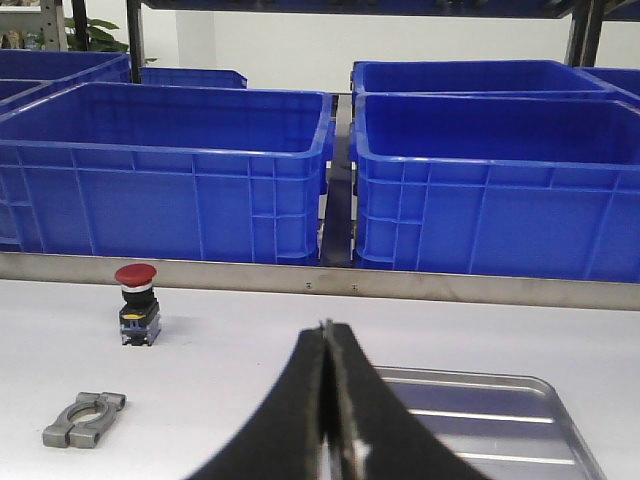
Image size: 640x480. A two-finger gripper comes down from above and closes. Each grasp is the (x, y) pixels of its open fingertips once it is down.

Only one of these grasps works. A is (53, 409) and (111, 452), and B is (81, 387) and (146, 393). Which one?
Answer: A

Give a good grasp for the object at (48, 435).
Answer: [[50, 418], [124, 426]]

